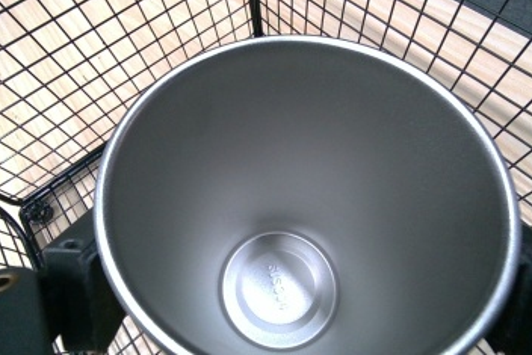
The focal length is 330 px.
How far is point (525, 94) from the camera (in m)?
0.209
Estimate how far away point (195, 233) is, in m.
0.101
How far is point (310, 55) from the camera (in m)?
0.083
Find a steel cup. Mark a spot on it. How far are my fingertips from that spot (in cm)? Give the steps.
Where the fingertips would meet: pixel (279, 192), depth ~ 11.2 cm
Steel cup: pixel (296, 197), depth ~ 12.0 cm
Forward = object depth - fingertip depth = 12.0 - 11.2 = 0.8 cm
Right of the fingertips ~ 0.7 cm
Down from the fingertips ~ 0.2 cm
Distance = sqrt(forward**2 + right**2 + down**2) = sqrt(0.8**2 + 0.7**2 + 0.2**2) = 1.1 cm
